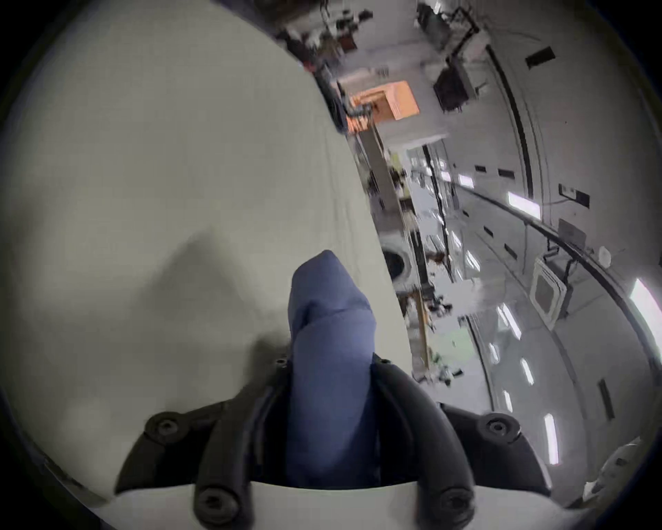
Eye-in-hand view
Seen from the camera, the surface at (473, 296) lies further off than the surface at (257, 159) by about 5.90 meters.
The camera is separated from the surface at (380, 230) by 1.70 meters.
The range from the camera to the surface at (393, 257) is 1.70 meters.
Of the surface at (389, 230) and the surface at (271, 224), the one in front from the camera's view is the surface at (271, 224).
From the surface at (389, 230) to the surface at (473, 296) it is 6.74 meters.
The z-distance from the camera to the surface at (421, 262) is 1.63 meters.
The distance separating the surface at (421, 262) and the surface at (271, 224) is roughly 1.66 meters.
